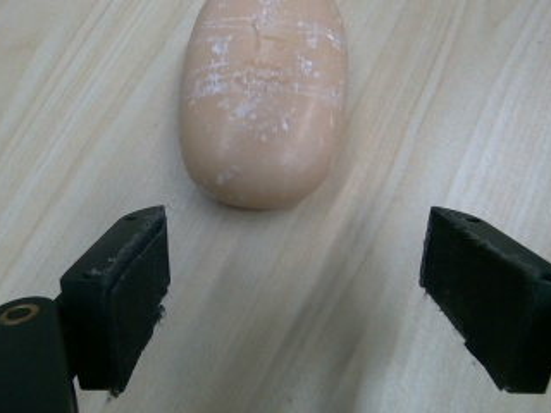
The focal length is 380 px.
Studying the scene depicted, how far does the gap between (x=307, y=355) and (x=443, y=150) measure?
9.1 centimetres

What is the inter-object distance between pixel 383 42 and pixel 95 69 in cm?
11.9

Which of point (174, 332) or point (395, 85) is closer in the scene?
point (174, 332)

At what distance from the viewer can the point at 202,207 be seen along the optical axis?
0.137 metres

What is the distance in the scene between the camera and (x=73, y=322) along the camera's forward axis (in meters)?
0.066

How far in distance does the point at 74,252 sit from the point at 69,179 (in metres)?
0.028

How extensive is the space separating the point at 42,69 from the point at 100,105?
3.2cm

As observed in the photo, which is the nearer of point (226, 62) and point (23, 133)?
point (226, 62)

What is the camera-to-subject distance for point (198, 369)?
12.4 cm

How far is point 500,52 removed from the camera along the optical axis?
0.154 meters

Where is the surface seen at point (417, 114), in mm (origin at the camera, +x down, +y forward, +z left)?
(-36, 147, -55)

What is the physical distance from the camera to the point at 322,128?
0.120m

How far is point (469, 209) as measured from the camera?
0.138 metres

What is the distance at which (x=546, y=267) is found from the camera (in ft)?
0.228

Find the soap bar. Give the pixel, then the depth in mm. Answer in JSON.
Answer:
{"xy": [266, 100], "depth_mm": 118}

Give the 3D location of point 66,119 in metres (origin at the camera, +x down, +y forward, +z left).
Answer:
(-0.035, 0.145, 0.083)

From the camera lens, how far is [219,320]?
128 millimetres

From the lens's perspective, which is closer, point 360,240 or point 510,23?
point 360,240
